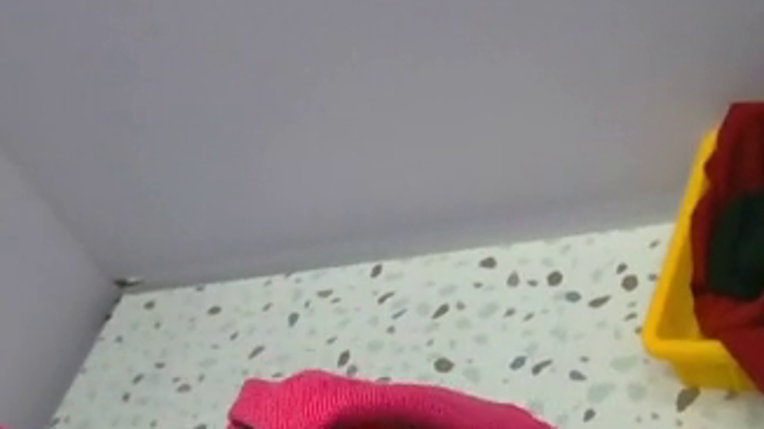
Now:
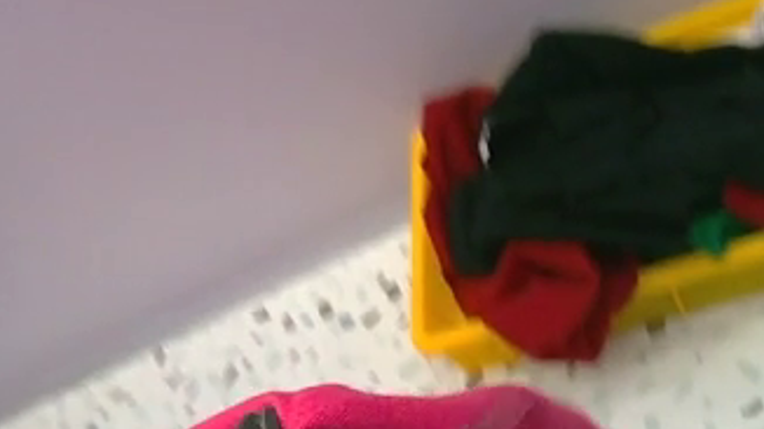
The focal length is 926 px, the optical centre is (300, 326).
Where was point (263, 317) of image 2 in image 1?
[490, 266]
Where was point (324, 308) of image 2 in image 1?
[554, 276]
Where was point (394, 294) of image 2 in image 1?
[629, 285]
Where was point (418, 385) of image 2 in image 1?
[623, 380]
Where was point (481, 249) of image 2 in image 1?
[746, 271]
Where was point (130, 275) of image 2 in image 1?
[374, 186]
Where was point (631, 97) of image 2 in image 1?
out of view
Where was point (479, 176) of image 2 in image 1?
out of view
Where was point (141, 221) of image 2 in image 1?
[404, 138]
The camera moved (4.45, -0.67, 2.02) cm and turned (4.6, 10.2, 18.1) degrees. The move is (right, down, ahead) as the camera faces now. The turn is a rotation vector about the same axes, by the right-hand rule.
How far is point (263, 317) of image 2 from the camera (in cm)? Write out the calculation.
Match in image 1: (490, 266)
Lens distortion: small
With the camera's turn undone = (490, 266) rotated by (-4.6, -10.2, -18.1) degrees = (309, 311)
Shift in x = 309 - 263 = 46 px
Pixels from centre = 309 - 300 = 9 px
Depth = (focal length * move right - pixels from centre * move ahead) / shift = (926 * 4.45 - 9 * 2.02) / 46 = (4120.7 - 18.18) / 46 = 4102.52 / 46 = 89.2 cm
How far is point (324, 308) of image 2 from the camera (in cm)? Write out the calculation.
Match in image 1: (554, 276)
Lens distortion: small
With the camera's turn undone = (554, 276) rotated by (-4.6, -10.2, -18.1) degrees = (370, 301)
Shift in x = 370 - 324 = 46 px
Pixels from centre = 370 - 300 = 70 px
Depth = (focal length * move right - pixels from centre * move ahead) / shift = (926 * 4.45 - 70 * 2.02) / 46 = (4120.7 - 141.4) / 46 = 3979.3 / 46 = 86.5 cm
